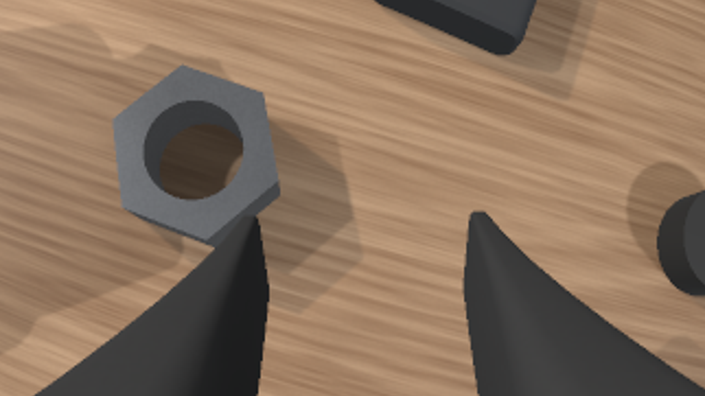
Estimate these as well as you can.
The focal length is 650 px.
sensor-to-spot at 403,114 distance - 151 millimetres.
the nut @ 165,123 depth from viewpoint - 135 millimetres.
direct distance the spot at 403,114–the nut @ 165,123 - 55 millimetres.
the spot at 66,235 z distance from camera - 139 millimetres.
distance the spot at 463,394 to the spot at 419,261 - 32 millimetres.
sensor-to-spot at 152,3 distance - 150 millimetres.
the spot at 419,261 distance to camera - 145 millimetres.
